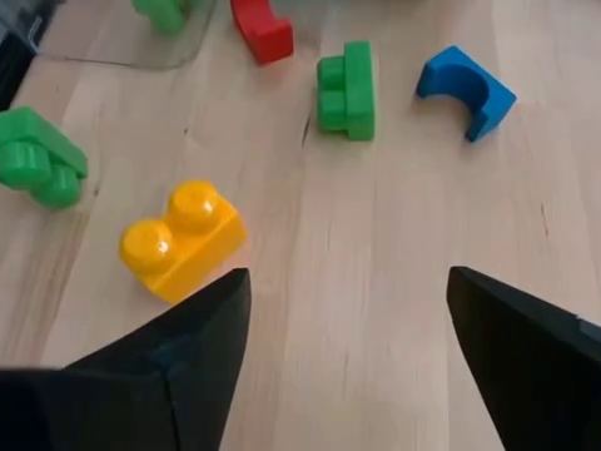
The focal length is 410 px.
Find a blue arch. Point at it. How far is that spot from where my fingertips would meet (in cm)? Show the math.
Where the fingertips would meet: pixel (350, 294), depth ≈ 10.9 cm
Blue arch: pixel (463, 88), depth ≈ 29.6 cm
Ahead = object depth − fingertip depth = 29.6 − 10.9 = 18.7 cm
Right of the fingertips ≈ 10.1 cm
Down from the fingertips ≈ -11.8 cm
Distance = √(ahead² + right² + down²) = √(18.7² + 10.1² + (-11.8)²) = 24.3 cm
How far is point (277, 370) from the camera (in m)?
0.23
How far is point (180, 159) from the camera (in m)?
0.29
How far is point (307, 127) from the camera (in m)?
0.30
